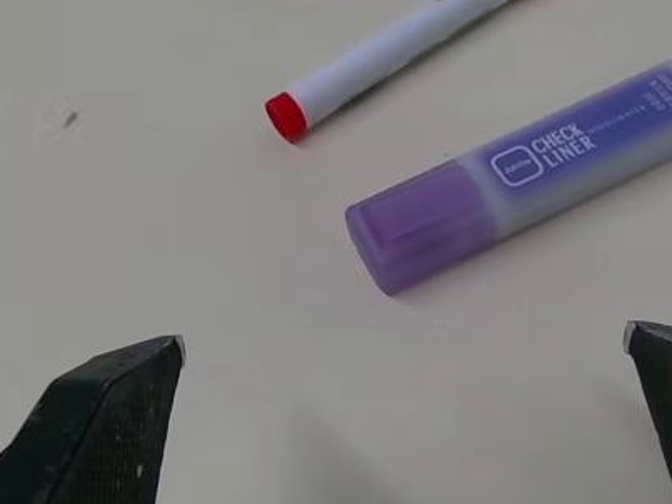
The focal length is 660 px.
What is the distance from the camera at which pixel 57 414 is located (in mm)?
69

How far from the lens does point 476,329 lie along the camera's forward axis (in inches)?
6.64

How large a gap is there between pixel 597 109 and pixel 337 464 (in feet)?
0.39

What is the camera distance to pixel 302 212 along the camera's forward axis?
0.648ft

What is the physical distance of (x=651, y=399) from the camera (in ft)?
0.31

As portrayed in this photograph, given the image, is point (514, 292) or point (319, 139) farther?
point (319, 139)

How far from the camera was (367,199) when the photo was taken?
0.598 ft

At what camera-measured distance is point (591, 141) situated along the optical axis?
17.9 cm

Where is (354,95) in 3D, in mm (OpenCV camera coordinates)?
(6, -50, 215)

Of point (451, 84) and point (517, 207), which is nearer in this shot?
point (517, 207)

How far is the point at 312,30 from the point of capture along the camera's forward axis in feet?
0.79

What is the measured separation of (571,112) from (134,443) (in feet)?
0.50

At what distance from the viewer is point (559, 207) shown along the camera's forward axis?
0.590ft

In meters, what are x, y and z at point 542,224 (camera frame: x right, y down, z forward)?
(0.058, -0.008, 0.183)

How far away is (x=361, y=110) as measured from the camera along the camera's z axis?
0.21 meters

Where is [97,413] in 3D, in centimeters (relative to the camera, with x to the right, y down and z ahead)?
(-2.5, 1.7, 7.0)

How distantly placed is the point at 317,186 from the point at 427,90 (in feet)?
0.17

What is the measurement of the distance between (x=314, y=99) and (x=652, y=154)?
0.10m

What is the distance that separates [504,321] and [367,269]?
0.131 ft

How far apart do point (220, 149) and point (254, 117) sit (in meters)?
0.02
